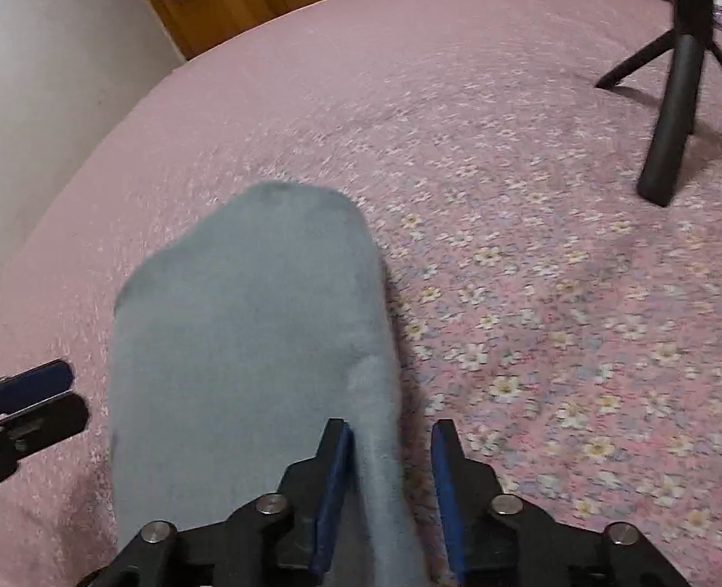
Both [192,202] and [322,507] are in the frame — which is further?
[192,202]

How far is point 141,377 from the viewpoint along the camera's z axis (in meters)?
0.197

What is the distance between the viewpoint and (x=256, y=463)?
0.492 ft

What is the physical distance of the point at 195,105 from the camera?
61.5 centimetres

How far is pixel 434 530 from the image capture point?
0.124 metres

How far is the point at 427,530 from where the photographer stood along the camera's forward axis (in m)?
0.125

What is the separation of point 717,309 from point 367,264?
171mm

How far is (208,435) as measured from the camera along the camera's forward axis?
16.5cm

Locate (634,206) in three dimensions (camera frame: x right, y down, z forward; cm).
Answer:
(15.1, -5.4, 17.4)

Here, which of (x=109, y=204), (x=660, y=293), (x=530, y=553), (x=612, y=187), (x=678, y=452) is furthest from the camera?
(x=109, y=204)

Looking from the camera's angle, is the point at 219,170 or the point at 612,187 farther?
the point at 219,170

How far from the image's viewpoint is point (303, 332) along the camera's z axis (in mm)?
171

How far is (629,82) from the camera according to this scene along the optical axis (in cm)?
24.8

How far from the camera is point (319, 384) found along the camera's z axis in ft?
0.513

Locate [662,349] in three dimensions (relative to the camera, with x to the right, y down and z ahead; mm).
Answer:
(128, 21, 128)

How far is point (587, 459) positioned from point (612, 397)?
1.10 inches

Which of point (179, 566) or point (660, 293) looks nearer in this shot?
point (179, 566)

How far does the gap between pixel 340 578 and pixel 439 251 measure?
159 millimetres

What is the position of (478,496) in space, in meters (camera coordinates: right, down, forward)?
(0.027, 0.048, 0.080)

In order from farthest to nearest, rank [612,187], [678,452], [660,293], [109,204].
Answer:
[109,204]
[612,187]
[660,293]
[678,452]

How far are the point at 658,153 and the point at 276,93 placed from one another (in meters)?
0.450

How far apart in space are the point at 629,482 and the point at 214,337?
201 mm

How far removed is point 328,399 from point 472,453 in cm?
6.1
